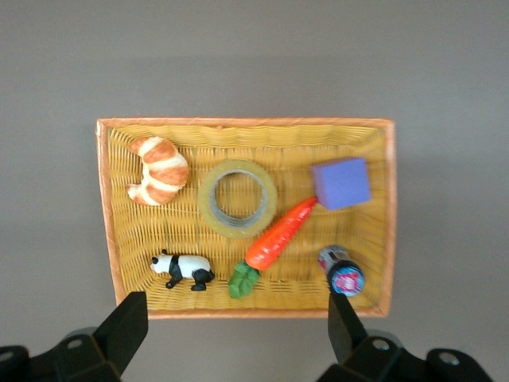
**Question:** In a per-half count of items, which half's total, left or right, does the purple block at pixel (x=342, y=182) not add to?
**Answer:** left

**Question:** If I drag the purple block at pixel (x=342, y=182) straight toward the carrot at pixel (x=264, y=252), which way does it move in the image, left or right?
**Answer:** left

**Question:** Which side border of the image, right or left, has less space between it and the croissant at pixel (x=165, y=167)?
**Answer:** left

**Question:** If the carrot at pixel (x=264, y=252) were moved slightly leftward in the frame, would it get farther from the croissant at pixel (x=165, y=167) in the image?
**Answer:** no

